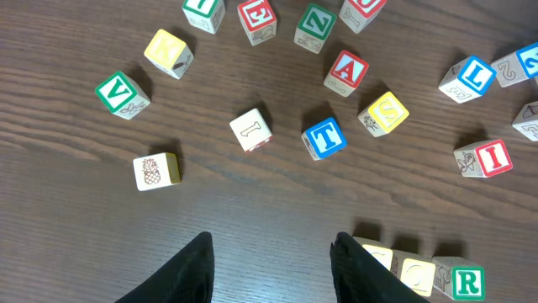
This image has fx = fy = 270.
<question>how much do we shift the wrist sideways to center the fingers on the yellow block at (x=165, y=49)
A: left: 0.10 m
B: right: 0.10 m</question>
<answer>A</answer>
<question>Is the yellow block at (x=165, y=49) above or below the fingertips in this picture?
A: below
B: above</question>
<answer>B</answer>
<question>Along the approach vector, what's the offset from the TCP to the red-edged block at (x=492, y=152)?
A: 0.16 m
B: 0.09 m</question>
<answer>A</answer>
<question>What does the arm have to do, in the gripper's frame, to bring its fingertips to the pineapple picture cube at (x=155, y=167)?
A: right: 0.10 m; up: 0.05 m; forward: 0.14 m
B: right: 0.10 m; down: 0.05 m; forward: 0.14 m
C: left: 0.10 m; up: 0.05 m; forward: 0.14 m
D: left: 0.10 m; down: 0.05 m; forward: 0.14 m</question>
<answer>D</answer>
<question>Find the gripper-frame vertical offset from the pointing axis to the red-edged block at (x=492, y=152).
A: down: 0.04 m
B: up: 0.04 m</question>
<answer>A</answer>
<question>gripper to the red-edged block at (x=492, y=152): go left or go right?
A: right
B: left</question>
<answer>A</answer>
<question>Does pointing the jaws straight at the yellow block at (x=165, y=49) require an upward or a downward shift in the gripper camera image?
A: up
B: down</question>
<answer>A</answer>
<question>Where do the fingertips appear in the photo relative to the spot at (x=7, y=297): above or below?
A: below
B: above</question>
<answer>B</answer>
